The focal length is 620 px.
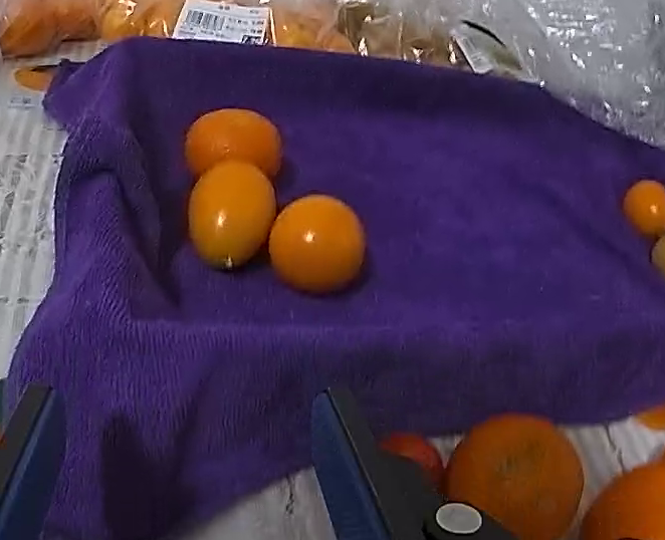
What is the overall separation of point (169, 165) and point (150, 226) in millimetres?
66

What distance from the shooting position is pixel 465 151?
34.4cm

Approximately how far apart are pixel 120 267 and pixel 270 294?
0.212 feet

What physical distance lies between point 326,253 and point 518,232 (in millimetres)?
124

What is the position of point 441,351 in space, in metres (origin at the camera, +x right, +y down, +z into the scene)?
(0.031, 0.023, 0.173)

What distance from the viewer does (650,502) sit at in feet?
0.492

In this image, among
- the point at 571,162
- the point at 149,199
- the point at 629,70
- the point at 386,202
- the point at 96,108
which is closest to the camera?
the point at 149,199

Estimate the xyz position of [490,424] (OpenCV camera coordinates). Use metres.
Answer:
(0.046, 0.043, 0.169)

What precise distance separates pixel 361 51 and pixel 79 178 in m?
0.261

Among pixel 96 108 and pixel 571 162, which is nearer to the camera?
pixel 96 108

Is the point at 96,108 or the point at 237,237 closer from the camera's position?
the point at 237,237

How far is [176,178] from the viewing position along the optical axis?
0.842 feet

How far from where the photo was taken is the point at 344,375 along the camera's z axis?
0.165 meters

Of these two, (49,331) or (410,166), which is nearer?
(49,331)

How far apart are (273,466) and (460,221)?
0.161 metres

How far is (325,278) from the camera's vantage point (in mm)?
213

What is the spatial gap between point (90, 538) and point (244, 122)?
17.5 centimetres

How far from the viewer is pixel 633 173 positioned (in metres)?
0.359

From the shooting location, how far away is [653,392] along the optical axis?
0.725ft

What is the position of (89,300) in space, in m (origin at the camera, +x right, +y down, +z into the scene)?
(-0.063, 0.008, 0.153)

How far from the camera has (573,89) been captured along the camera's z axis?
0.373 m

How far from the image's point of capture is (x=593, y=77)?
38.7cm

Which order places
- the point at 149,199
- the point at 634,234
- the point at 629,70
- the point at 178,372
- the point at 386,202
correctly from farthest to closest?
the point at 629,70 → the point at 634,234 → the point at 386,202 → the point at 149,199 → the point at 178,372
